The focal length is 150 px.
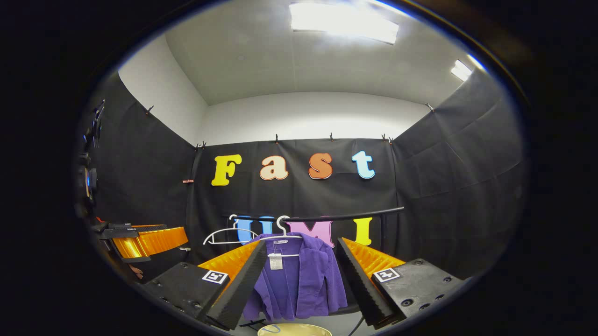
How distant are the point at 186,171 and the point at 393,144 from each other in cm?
198.2

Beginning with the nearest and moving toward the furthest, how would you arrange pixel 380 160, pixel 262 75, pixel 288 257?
pixel 288 257 → pixel 380 160 → pixel 262 75

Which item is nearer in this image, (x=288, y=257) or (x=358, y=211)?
(x=288, y=257)

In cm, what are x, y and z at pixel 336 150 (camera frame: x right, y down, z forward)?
(31.2, -21.3, 123.3)

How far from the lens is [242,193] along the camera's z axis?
3.509 ft

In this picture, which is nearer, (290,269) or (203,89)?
(290,269)

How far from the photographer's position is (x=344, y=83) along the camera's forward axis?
1.919 m

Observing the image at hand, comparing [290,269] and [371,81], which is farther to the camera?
[371,81]

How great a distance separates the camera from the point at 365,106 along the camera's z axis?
6.354 feet

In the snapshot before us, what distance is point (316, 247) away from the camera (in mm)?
505

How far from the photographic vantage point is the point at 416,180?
2.942ft

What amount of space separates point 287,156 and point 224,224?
78.9 cm

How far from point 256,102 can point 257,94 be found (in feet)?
0.960

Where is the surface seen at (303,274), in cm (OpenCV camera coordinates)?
(1.4, 43.5, 43.5)

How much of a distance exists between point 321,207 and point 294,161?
466 mm

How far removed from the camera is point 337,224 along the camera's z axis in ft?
3.159

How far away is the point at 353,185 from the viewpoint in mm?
1094

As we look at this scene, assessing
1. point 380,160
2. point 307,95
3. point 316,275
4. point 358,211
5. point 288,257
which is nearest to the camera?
point 316,275

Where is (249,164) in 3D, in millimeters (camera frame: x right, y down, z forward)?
(-412, -70, 1170)

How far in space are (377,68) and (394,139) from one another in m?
1.463

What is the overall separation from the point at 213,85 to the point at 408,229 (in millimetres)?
3169

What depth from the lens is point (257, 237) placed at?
501 millimetres

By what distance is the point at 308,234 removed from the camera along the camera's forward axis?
932 mm
